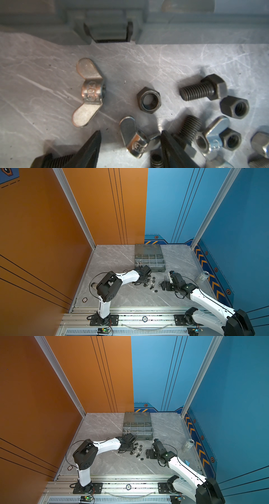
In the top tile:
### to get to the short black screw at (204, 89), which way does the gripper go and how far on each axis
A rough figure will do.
Right 7 cm, then up 4 cm, then forward 1 cm

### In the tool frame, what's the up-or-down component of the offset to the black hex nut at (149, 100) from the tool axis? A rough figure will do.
Up 3 cm

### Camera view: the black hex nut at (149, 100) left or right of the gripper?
Right

